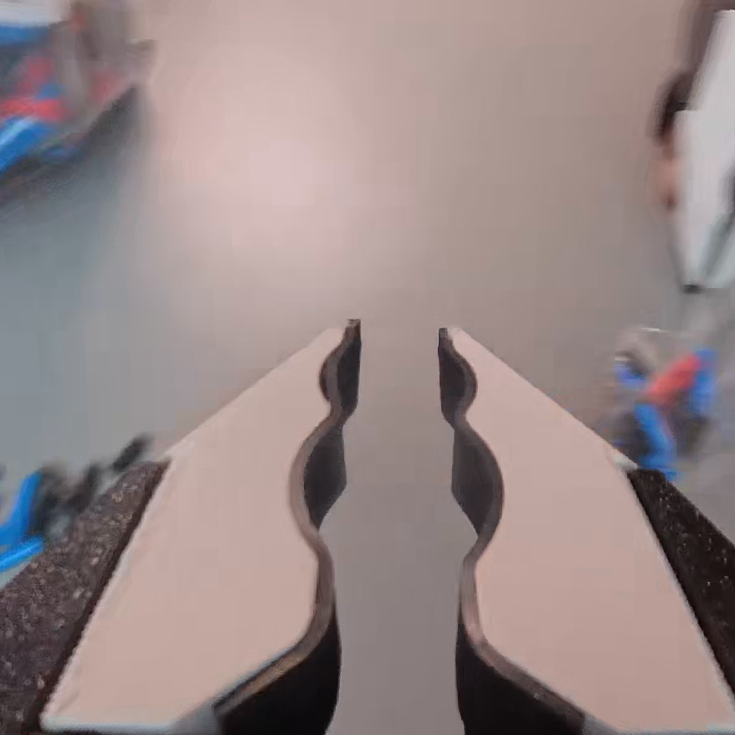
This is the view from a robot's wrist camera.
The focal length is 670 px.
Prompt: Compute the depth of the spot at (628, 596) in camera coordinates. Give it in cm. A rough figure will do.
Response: It's 7 centimetres away.

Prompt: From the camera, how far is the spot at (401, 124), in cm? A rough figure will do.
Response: Depth: 34 centimetres.

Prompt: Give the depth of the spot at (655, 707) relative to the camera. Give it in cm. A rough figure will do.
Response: Roughly 6 centimetres.

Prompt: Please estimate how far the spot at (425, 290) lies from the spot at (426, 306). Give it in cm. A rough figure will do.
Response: 1 centimetre

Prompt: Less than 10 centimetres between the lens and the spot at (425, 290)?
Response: No

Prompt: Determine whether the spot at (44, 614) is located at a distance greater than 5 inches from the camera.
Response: No

